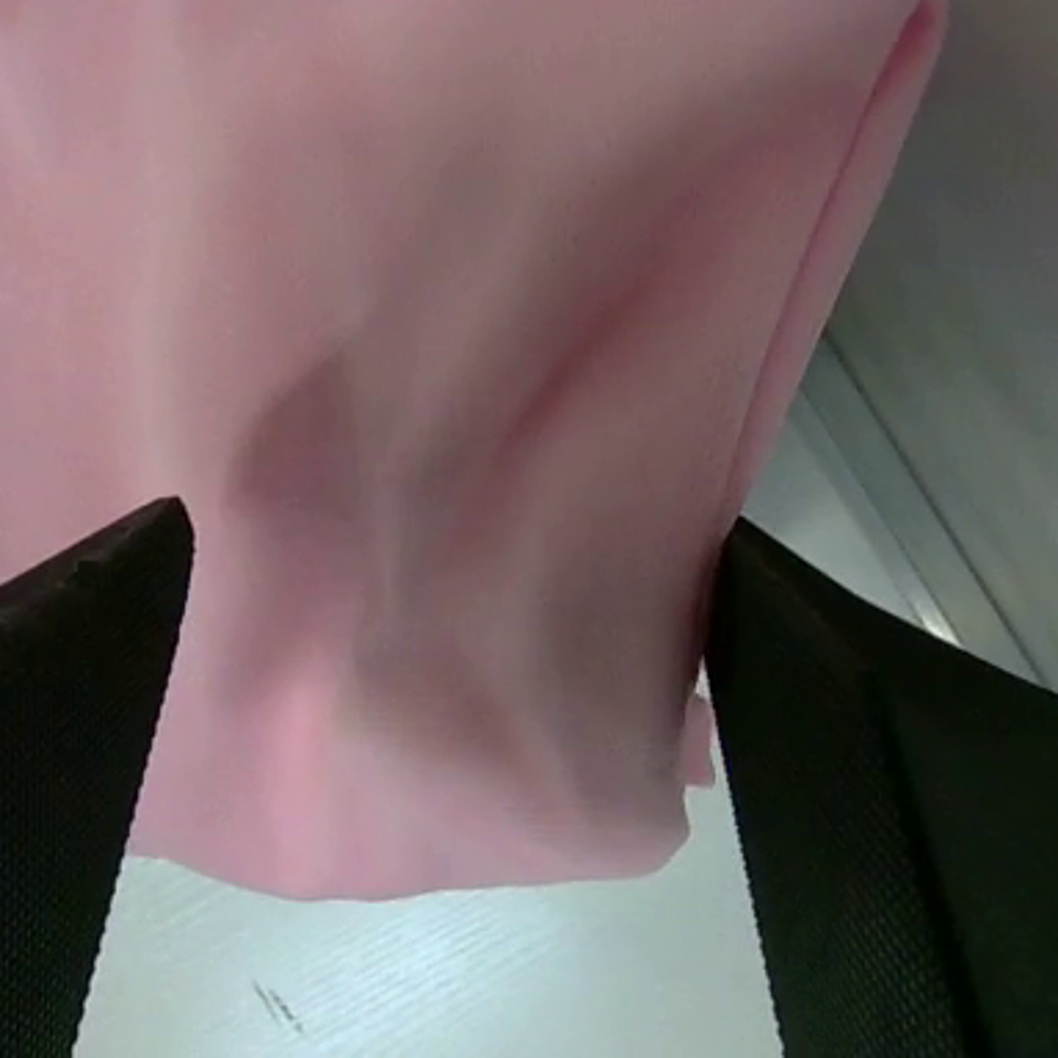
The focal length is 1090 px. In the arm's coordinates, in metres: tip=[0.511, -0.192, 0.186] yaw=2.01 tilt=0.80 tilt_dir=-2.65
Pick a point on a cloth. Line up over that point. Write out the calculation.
Cloth: pixel (48, 175)
Where the gripper would land: (442, 516)
Error right in the picture ≈ -0.063 m
Error up in the picture ≈ 0.051 m
Picture right, in the arm's axes = (cos(yaw), sin(yaw)) = (cos(2.01), sin(2.01)) = (-0.425, 0.905)
Picture up, in the arm's axes = (-sin(yaw), cos(yaw)) = (-0.905, -0.425)
Move = error right · picture right + error up · picture up = -0.063 · (-0.425, 0.905) + 0.051 · (-0.905, -0.425) = (-0.019, -0.079) m
Target = tip + move = (0.511, -0.192) + (-0.019, -0.079) = (0.492, -0.271) m
Distance to move = √((-0.019)² + (-0.079)²) = 0.081 m
Lined up already (within 0.02 m)? 0.081 ≥ 0.02, so no
